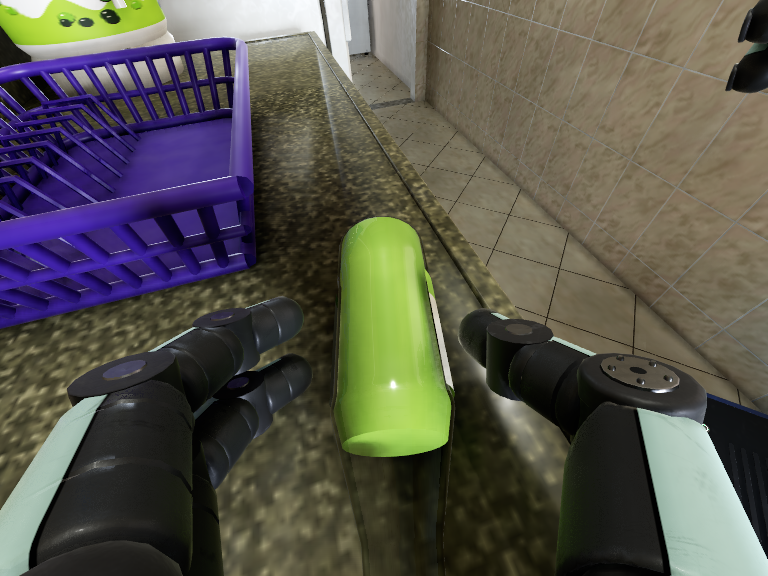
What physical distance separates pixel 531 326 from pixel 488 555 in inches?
3.92

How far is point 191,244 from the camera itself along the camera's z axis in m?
0.20

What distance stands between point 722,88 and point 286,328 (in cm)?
140.1

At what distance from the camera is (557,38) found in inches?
53.70

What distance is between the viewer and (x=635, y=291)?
1.32 metres

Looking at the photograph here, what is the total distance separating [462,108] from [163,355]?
262.5cm

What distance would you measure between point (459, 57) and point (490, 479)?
8.657 ft

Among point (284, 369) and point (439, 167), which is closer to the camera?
point (284, 369)

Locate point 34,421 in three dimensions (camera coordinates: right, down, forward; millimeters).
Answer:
(-203, 78, 180)

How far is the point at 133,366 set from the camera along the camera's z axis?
3.30 inches

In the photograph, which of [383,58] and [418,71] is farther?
[383,58]

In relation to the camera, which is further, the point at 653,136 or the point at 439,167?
the point at 439,167

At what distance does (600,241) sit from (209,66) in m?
1.59

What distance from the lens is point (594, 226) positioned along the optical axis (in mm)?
1431

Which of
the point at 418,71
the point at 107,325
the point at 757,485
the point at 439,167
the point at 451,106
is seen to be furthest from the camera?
the point at 418,71

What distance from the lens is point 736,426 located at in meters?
0.74

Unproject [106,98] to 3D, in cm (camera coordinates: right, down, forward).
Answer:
(-36.4, -24.9, 40.6)

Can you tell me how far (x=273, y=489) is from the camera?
151 millimetres

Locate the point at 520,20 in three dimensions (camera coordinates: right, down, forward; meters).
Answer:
(0.678, -1.329, 1.537)

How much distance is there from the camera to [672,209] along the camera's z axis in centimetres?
109.8

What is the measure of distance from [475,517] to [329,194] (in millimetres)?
281

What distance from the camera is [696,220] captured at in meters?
1.04

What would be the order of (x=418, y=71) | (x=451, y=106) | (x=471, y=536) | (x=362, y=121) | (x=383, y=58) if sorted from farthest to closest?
1. (x=383, y=58)
2. (x=418, y=71)
3. (x=451, y=106)
4. (x=362, y=121)
5. (x=471, y=536)
